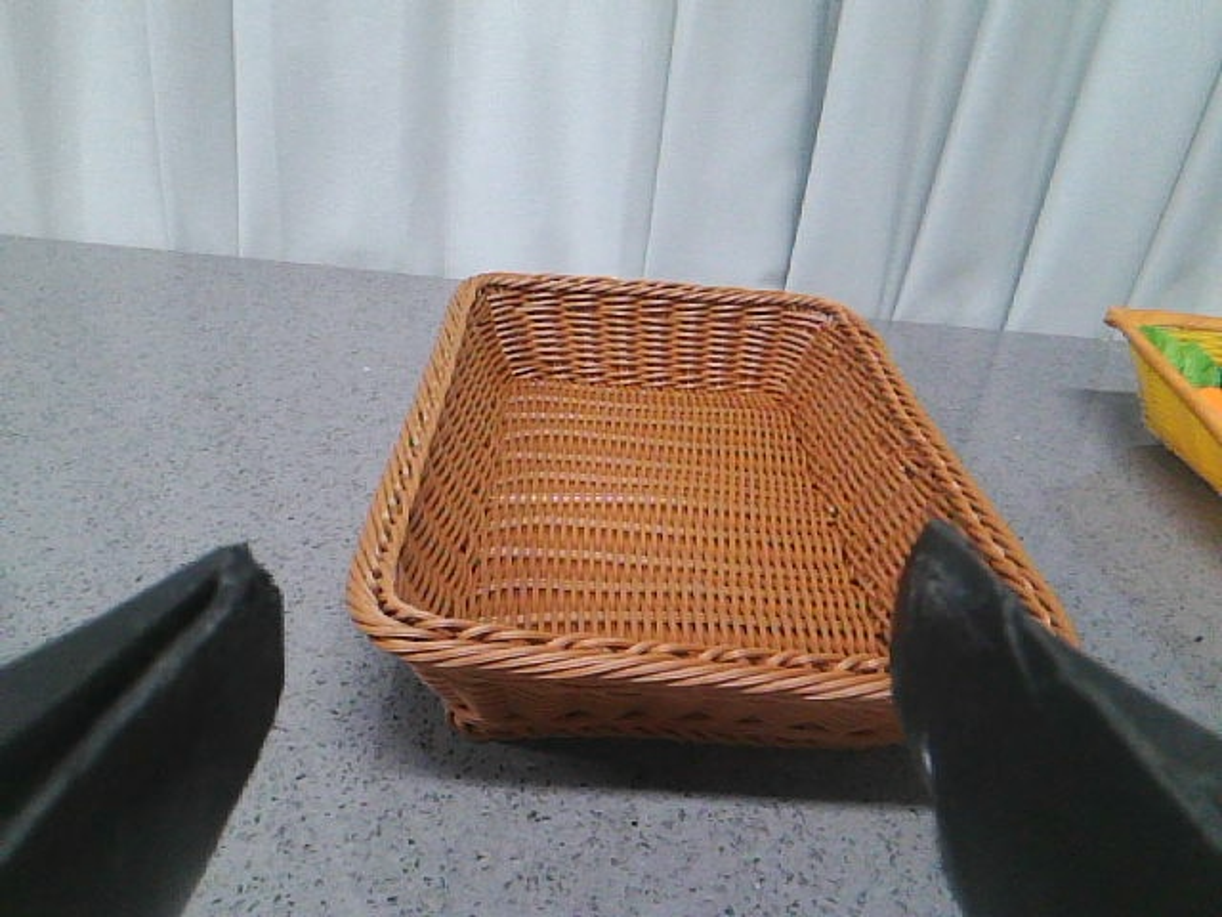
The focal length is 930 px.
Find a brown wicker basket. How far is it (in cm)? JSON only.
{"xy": [655, 497], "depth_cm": 47.0}
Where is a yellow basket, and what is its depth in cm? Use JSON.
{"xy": [1180, 419], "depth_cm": 54.1}
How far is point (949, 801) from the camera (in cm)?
9.0
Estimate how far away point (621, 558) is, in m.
0.421
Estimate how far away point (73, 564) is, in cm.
39.4
